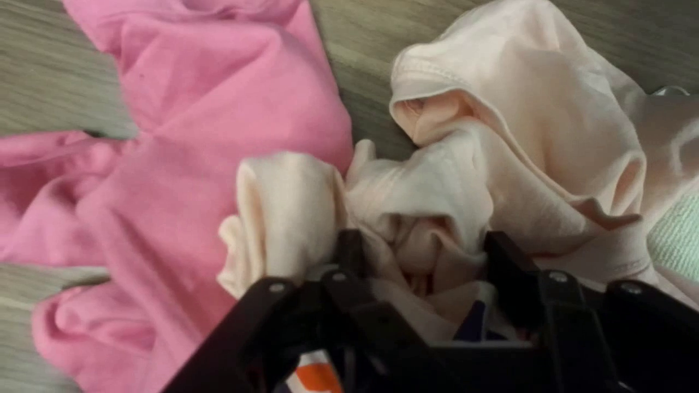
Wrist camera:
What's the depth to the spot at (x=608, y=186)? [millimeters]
168 millimeters
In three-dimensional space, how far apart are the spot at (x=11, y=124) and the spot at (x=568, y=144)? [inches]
10.7 inches
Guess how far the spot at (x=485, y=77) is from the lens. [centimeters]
19.7 centimeters
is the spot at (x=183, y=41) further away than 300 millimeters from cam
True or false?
false
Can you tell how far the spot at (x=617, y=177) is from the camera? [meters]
0.169 meters
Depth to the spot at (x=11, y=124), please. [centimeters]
20.0 centimeters
